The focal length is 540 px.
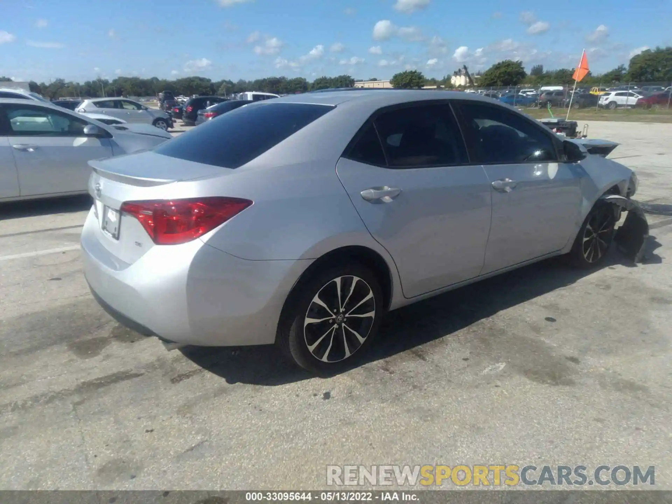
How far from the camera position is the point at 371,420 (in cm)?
288

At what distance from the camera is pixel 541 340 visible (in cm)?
380

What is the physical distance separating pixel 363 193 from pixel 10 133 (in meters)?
6.20

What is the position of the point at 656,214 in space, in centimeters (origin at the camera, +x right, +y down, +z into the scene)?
(450, -52, 752)

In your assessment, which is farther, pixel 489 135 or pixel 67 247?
pixel 67 247

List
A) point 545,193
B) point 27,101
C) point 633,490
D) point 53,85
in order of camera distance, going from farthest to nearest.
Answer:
point 53,85
point 27,101
point 545,193
point 633,490

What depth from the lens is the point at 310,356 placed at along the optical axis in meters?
3.19

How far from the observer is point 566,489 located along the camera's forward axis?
2428 mm

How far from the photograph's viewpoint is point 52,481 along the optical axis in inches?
96.6

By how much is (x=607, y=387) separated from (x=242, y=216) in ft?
7.79

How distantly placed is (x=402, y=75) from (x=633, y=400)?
42.6 m

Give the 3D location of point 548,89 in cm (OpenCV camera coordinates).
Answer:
(1762, -1353, 4450)

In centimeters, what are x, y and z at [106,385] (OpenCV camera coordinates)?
(-137, 80, 321)

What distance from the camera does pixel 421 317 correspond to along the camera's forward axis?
13.8 ft

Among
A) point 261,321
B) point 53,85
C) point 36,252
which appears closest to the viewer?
point 261,321

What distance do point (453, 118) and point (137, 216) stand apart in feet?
7.55

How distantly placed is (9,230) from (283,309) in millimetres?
5397

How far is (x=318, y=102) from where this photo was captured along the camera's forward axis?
361 cm

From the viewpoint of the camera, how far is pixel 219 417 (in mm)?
2912

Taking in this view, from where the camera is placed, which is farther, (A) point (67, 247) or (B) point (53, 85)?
(B) point (53, 85)

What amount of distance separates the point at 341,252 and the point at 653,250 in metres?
4.45

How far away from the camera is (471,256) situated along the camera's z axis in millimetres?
3885

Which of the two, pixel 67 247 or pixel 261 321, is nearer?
pixel 261 321
